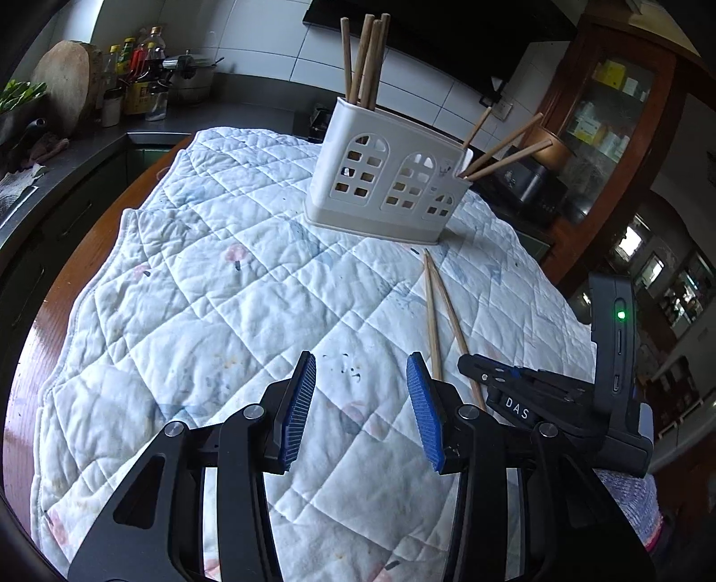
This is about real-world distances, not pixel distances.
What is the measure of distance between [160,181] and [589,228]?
1363 mm

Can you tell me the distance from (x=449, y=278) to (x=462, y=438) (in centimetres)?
28.3

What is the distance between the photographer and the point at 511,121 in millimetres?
1075

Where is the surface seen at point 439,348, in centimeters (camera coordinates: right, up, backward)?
(7.1, -5.4, -24.0)

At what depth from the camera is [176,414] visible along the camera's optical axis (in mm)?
125

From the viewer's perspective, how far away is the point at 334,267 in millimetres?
270

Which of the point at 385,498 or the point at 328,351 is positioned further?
the point at 328,351

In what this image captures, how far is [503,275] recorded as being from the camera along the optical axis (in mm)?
411

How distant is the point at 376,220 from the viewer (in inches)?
12.71

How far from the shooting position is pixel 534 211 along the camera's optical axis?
94.3 cm

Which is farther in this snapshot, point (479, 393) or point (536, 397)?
point (479, 393)

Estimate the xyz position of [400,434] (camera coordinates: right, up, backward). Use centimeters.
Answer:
(2.7, -10.0, -17.0)

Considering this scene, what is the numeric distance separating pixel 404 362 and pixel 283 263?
139 mm

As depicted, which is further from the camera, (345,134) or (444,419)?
(345,134)

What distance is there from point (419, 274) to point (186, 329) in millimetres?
244

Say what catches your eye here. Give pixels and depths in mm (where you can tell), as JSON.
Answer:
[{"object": "round wooden board", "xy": [63, 90]}, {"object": "wooden worktop", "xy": [85, 251]}, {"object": "white utensil holder", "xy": [385, 188], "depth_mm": 294}, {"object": "quilted cloth", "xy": [215, 287], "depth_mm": 202}]

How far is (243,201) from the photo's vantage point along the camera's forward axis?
30.1cm

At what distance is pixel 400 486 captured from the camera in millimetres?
140
